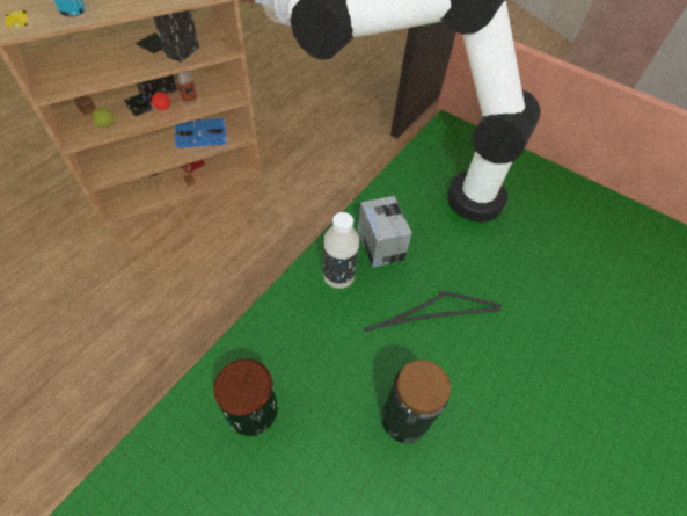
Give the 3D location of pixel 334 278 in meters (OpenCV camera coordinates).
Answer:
(-0.015, 0.036, 0.780)

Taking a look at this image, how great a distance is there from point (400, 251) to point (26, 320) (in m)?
1.526

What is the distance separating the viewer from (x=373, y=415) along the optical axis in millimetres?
679

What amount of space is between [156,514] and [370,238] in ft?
1.672

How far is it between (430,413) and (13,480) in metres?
1.445

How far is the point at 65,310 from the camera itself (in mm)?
1703

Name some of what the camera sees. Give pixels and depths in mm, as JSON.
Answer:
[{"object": "jar", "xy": [415, 400], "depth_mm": 541}, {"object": "can", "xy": [246, 397], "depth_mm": 576}, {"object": "bottle", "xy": [341, 252], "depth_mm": 716}]

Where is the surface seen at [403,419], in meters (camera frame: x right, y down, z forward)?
(0.077, 0.203, 0.574)

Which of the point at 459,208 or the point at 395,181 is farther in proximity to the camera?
the point at 395,181

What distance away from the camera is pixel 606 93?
0.860 m

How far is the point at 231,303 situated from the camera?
1.752 metres

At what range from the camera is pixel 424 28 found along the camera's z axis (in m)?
1.923

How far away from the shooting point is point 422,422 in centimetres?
56.5

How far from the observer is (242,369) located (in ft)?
1.958

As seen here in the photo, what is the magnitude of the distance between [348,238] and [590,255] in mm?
496

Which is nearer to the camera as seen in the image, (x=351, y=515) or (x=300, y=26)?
(x=351, y=515)

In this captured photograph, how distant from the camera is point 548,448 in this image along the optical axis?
663mm

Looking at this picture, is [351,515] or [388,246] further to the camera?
[388,246]
